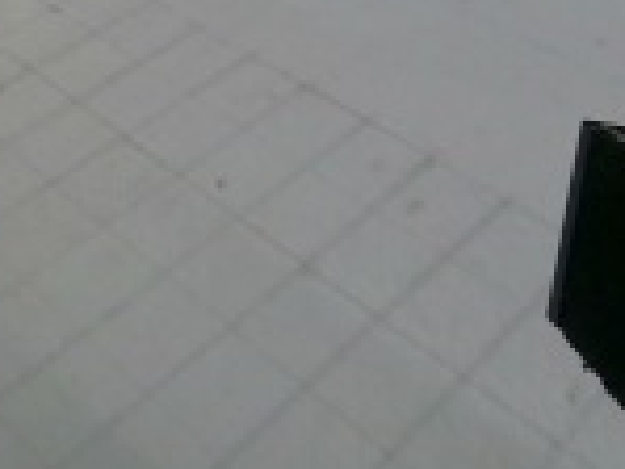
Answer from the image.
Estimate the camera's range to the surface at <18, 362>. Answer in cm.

That's 17.8 cm.

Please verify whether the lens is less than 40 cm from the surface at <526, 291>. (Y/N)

Y

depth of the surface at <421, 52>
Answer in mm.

Its depth is about 261 mm.

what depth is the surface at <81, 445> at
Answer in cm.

The depth is 16.8 cm.

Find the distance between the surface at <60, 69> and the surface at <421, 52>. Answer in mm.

I'd say 99 mm.

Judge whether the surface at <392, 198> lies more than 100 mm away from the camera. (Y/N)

Y

